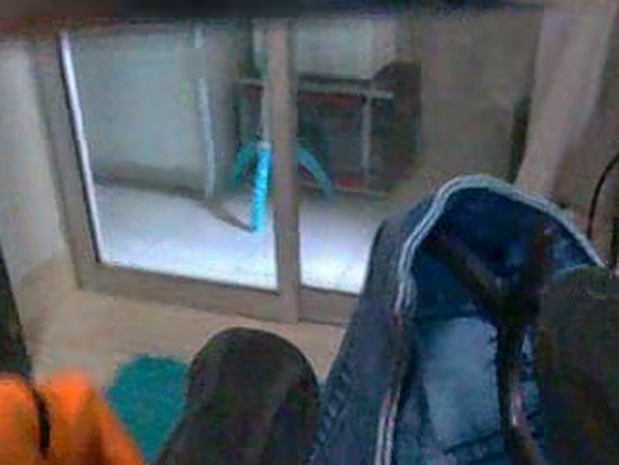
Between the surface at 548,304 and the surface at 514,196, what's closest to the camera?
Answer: The surface at 548,304
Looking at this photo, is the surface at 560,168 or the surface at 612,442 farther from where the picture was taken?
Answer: The surface at 560,168
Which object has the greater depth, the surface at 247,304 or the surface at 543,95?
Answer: The surface at 247,304
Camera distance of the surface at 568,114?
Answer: Around 105.2cm
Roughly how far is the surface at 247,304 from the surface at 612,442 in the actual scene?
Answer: Around 140.9cm
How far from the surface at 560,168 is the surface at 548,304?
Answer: Around 102.5cm
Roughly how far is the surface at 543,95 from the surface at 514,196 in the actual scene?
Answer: Around 98.2cm
